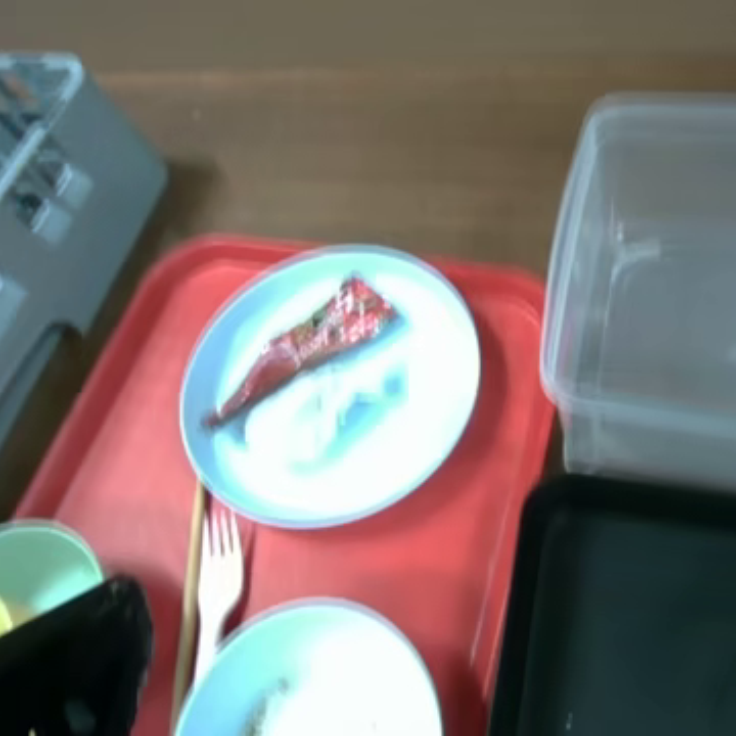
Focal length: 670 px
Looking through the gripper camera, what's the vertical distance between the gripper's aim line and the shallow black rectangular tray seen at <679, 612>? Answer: down by 17.5 centimetres
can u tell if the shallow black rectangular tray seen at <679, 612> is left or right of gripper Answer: right
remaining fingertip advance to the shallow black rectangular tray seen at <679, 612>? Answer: approx. 17.6 centimetres
